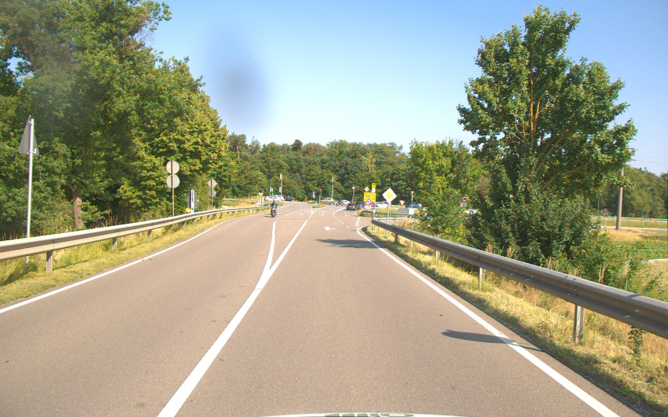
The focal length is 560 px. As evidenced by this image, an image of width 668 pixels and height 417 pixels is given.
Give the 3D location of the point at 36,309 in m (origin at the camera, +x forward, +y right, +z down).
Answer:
(8.02, -4.32, 1.42)

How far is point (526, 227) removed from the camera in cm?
1528

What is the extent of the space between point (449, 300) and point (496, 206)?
8544 millimetres

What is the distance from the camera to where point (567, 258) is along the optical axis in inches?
559

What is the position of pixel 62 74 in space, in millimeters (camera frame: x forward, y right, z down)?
(17240, -8495, -3835)

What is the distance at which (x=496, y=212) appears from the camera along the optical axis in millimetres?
16032

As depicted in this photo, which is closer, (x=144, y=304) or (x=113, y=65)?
(x=144, y=304)

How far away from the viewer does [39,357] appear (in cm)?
554

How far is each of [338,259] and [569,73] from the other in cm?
864

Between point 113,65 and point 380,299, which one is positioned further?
point 113,65

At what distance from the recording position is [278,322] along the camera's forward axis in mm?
7330

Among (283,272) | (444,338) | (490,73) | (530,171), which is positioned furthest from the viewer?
(490,73)

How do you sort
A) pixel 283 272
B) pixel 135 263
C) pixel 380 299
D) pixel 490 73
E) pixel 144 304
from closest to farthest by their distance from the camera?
pixel 144 304 → pixel 380 299 → pixel 283 272 → pixel 135 263 → pixel 490 73

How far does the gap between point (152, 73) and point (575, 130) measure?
14.7 metres

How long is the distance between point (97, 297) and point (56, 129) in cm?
1226

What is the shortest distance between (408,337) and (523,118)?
1178 cm

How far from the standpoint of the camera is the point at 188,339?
20.9 ft

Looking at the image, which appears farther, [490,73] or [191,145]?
[191,145]

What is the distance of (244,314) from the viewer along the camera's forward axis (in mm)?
7745

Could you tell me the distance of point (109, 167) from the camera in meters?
23.8

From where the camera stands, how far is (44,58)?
17941 mm

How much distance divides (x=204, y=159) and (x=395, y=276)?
98.4ft

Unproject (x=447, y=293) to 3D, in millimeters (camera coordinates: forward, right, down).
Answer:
(10003, 1926, 1494)
